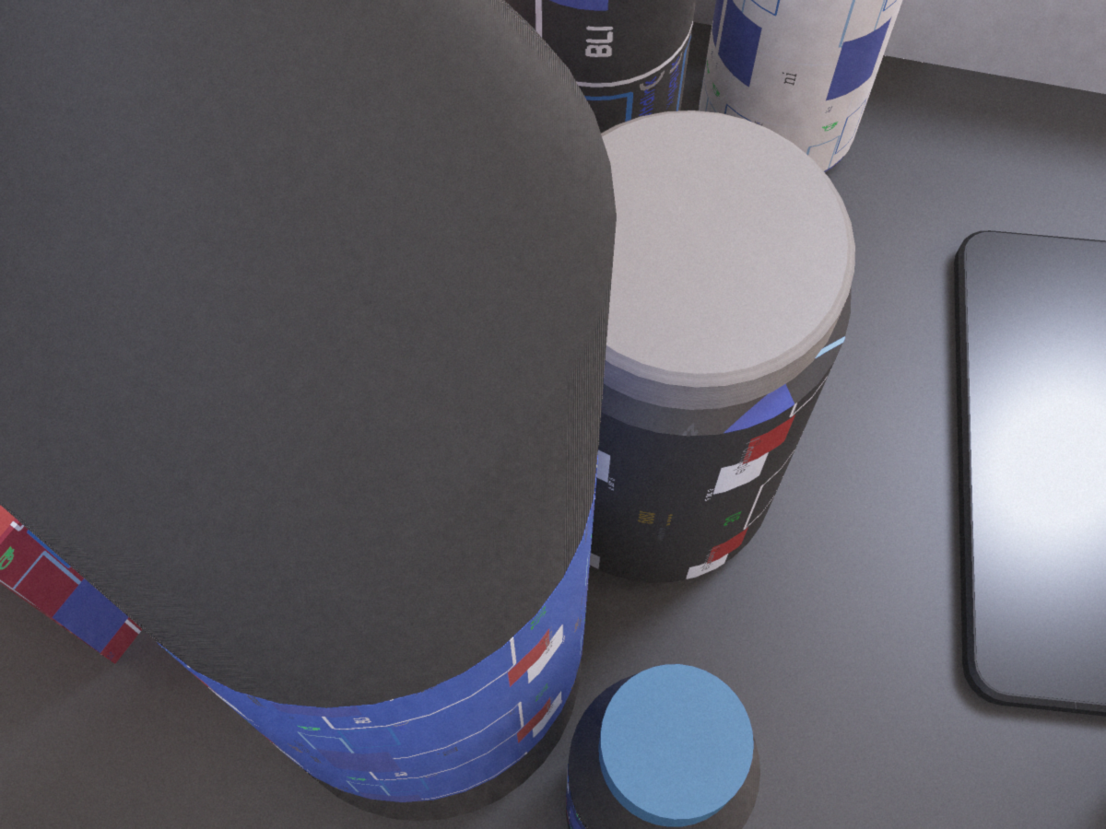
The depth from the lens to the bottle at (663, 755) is 10.0 inches.
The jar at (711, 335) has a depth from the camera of 10.3 inches.
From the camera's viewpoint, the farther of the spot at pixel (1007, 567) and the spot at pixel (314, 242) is the spot at pixel (1007, 567).
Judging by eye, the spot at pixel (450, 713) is 9.2 inches from the camera.
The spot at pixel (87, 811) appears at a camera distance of 13.9 inches.
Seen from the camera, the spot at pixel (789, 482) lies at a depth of 15.4 inches.
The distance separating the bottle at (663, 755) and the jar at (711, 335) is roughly 3.3 inches.
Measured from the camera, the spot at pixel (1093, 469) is 15.1 inches away.
